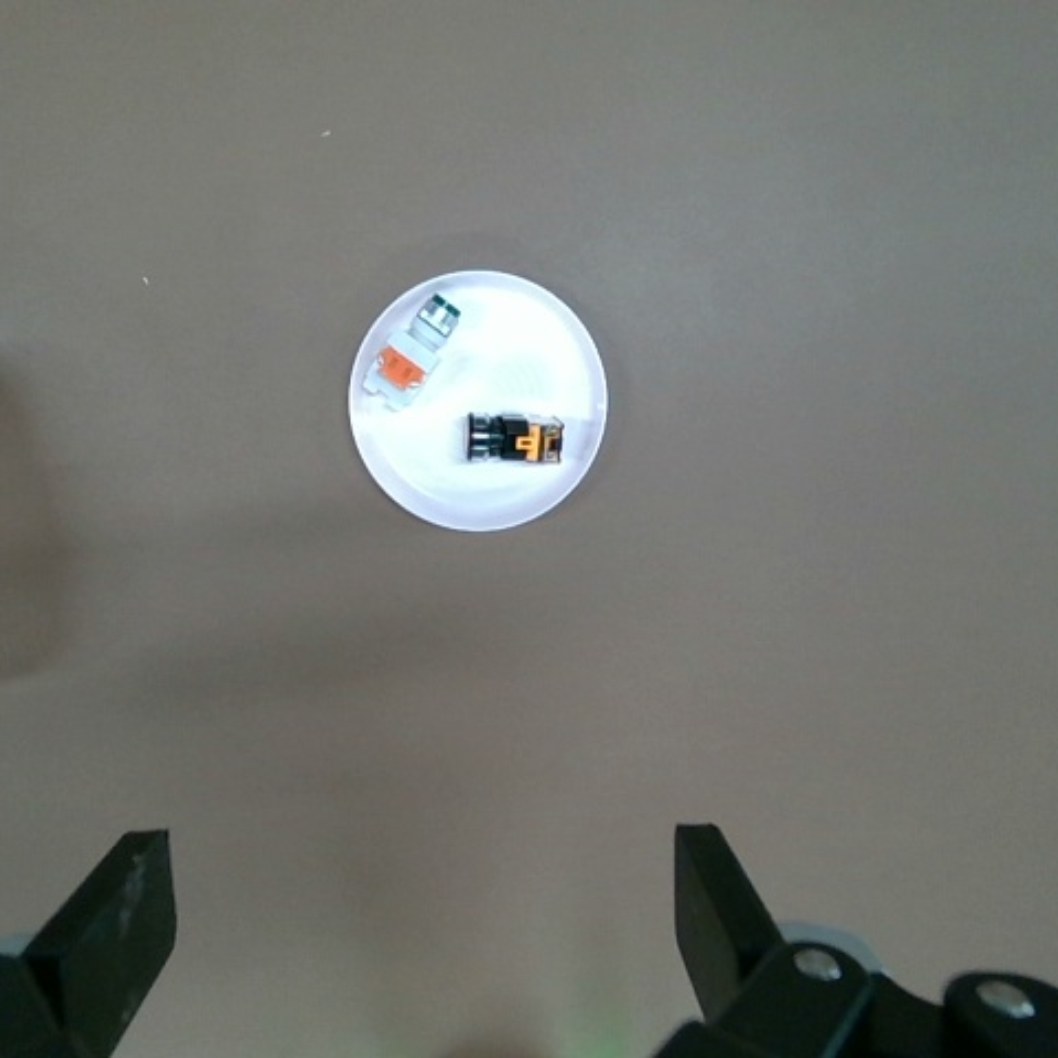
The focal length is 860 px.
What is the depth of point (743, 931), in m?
0.114
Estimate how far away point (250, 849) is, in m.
0.694
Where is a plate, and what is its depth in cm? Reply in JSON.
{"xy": [486, 499], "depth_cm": 63.5}
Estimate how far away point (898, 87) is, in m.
0.581
